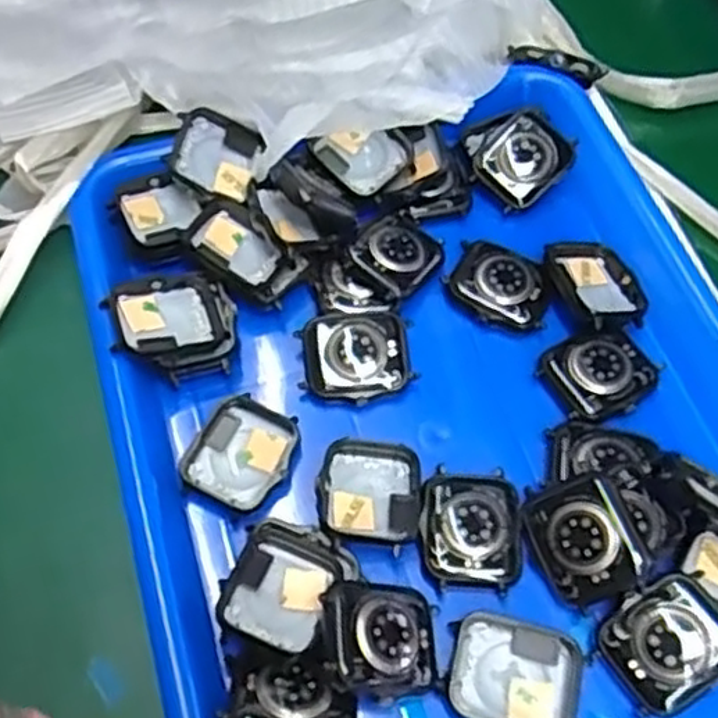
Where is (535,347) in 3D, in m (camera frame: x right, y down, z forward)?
(0.075, -0.005, 0.382)

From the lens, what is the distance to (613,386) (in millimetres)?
369

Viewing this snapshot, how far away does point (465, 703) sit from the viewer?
1.027 feet

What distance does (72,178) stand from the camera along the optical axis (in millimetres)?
392

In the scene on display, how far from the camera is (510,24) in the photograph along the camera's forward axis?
1.431 feet

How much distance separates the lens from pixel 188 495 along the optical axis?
1.131 ft

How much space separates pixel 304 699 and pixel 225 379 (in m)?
0.14

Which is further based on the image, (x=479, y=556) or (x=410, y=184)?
(x=410, y=184)

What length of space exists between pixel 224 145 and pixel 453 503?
19.2 cm

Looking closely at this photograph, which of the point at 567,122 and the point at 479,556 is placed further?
the point at 567,122

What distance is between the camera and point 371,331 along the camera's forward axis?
367 mm

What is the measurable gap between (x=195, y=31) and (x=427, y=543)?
0.24 metres

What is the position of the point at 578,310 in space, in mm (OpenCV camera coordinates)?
(94, -21, 386)

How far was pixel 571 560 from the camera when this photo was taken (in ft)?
1.08

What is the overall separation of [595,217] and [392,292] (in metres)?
0.12

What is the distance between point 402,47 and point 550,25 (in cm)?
11.3

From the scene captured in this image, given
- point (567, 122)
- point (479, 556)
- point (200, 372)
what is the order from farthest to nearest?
point (567, 122)
point (200, 372)
point (479, 556)

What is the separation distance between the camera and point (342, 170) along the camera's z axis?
1.332ft

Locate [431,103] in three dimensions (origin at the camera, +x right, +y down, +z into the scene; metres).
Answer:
(0.032, -0.115, 0.395)

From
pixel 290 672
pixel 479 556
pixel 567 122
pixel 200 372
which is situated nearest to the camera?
pixel 290 672

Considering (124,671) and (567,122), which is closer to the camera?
(124,671)

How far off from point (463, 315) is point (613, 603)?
13.1 cm

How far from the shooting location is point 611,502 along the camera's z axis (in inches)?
13.02
